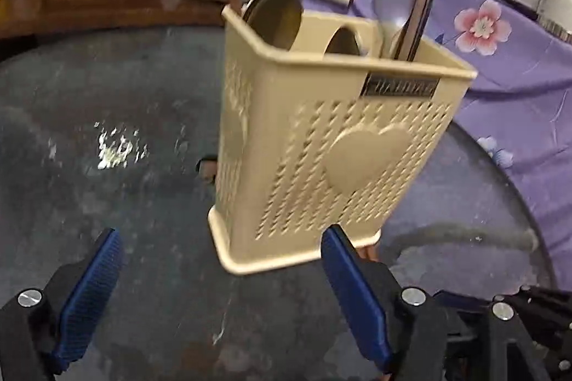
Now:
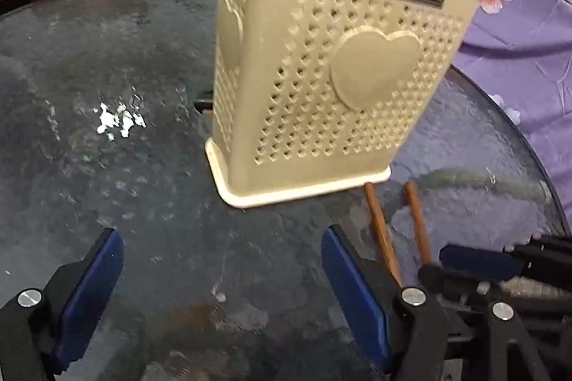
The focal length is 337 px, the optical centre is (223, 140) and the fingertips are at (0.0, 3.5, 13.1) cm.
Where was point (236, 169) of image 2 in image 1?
[236, 243]
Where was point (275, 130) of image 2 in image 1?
[274, 213]
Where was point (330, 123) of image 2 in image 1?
[323, 204]
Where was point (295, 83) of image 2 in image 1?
[293, 176]
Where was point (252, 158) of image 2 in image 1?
[251, 235]
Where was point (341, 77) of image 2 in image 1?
[334, 168]
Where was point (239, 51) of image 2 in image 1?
[242, 148]
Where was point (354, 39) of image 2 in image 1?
[347, 137]
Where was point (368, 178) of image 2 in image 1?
[358, 242]
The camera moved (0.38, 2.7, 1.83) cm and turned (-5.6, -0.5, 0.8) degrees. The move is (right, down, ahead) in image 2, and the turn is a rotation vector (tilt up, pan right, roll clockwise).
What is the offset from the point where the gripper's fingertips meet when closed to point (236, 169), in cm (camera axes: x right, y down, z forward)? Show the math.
In image 1: (236, 243)
Lens distortion: too large to triangulate
Estimated depth ≈ 18.8 cm
Right of the camera = (x − centre x) × depth / focal length = (236 − 223) × 18.8 / 337 = 0.7 cm
Down from the camera = (y − centre y) × depth / focal length = (169 − 140) × 18.8 / 337 = 1.6 cm
From the fingertips = (right, down, depth) − fingertips = (0.7, 1.6, 18.8) − (0.0, 3.5, 13.1) = (0.7, -1.9, 5.7) cm
If I closed now, would that point be between the fingertips? no
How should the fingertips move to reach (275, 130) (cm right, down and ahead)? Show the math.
In image 1: (274, 213)
Lens distortion: small
Corrected for the turn = (274, 213) rotated by (5.6, 0.5, -0.8) degrees = (277, 178)
Disparity in y = 178 − 130 = 48 px
Pixels from centre = 178 − 140 = 38 px
Depth = (focal length × move down − pixels from centre × move ahead) / disparity = (337 × 2.7 − 38 × 1.83) / 48 = (909.9 − 69.54) / 48 = 840.36 / 48 = 17.5 cm
Right of the camera = (x − centre x) × depth / focal length = (275 − 223) × 17.5 / 337 = 2.7 cm
Down from the camera = (y − centre y) × depth / focal length = (130 − 140) × 17.5 / 337 = -0.5 cm
From the fingertips = (right, down, depth) − fingertips = (2.7, -0.5, 17.5) − (0.0, 3.5, 13.1) = (2.7, -4.0, 4.4) cm
If I closed now, would that point be between the fingertips? no
